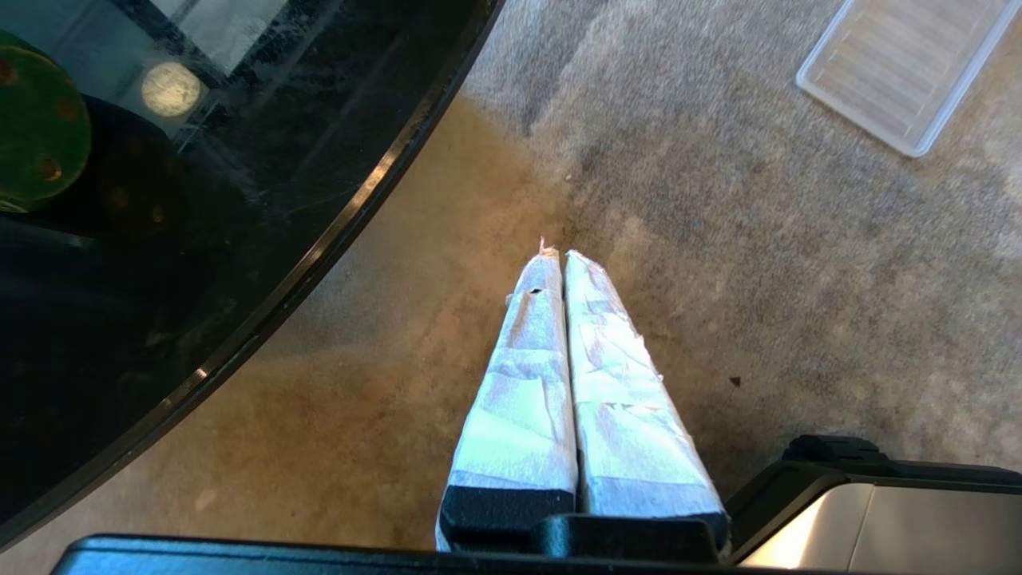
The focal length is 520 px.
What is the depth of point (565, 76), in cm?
66.7
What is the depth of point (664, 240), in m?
0.641
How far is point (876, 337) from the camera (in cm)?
62.7
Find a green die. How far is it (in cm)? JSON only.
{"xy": [36, 128], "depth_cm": 16.8}
